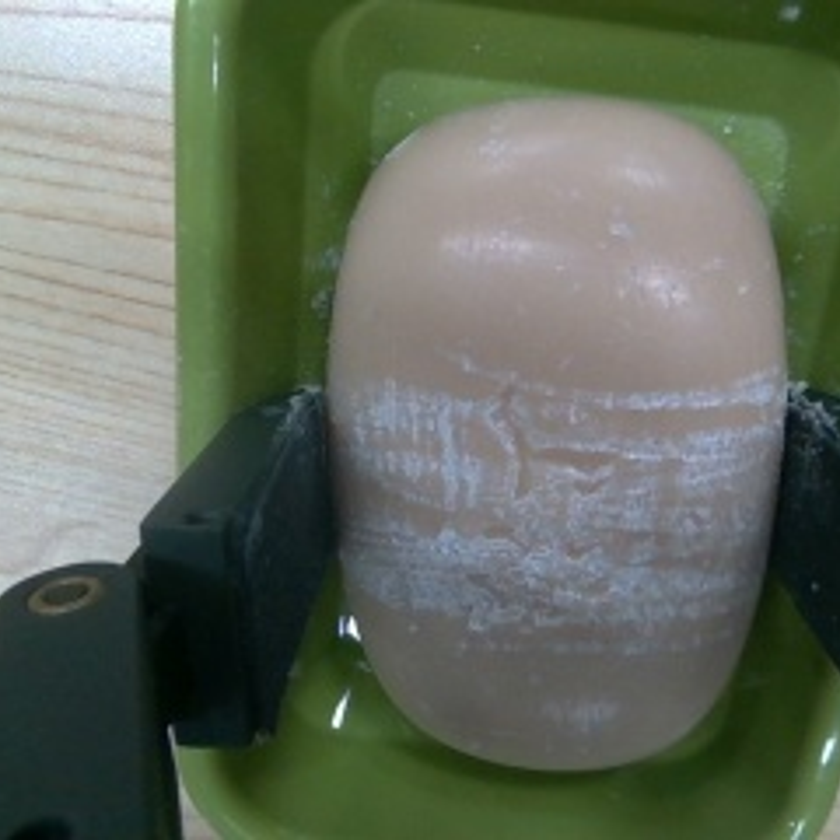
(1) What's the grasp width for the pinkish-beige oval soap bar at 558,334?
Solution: about 4.7 cm
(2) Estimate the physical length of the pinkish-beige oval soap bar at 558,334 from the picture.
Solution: about 7.4 cm
